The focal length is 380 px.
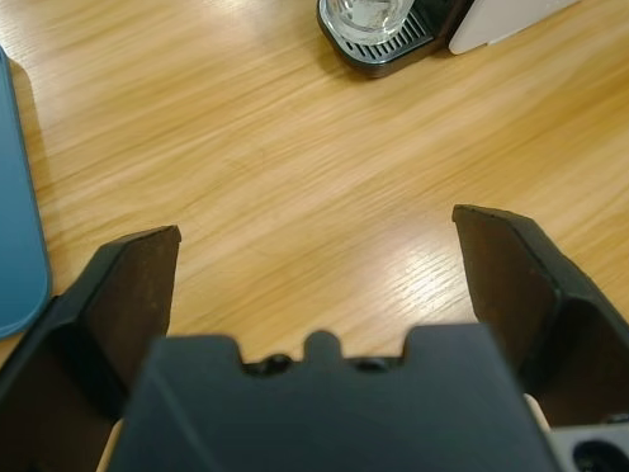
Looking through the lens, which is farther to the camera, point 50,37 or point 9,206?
point 50,37

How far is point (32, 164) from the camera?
279 millimetres

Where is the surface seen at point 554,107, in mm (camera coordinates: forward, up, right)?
(344, 115, 215)

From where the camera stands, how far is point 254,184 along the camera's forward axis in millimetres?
295

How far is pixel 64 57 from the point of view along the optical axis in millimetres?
303

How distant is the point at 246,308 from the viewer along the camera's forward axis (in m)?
0.27

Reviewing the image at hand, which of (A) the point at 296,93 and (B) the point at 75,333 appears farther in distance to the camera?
(A) the point at 296,93

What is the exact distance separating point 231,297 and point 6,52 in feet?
0.87

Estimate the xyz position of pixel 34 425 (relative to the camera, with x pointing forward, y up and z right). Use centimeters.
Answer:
(6.4, -3.3, -4.9)

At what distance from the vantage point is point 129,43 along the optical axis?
12.29 inches

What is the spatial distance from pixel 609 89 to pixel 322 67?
0.27m

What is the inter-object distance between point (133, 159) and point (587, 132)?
387 millimetres

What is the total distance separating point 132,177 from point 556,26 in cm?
40.6

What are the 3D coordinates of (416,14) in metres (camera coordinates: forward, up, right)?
(0.316, 0.179, 0.083)

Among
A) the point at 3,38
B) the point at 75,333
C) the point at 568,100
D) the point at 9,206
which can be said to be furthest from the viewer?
the point at 568,100

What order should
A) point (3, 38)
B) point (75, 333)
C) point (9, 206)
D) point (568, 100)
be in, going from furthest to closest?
point (568, 100), point (3, 38), point (9, 206), point (75, 333)

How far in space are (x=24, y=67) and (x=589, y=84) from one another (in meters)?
0.48

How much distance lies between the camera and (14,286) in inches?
10.11

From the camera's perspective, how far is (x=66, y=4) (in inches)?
12.37

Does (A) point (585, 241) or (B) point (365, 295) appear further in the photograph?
(A) point (585, 241)

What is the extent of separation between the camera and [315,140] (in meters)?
0.31

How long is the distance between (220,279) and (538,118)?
12.05 inches

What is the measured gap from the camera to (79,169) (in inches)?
11.13
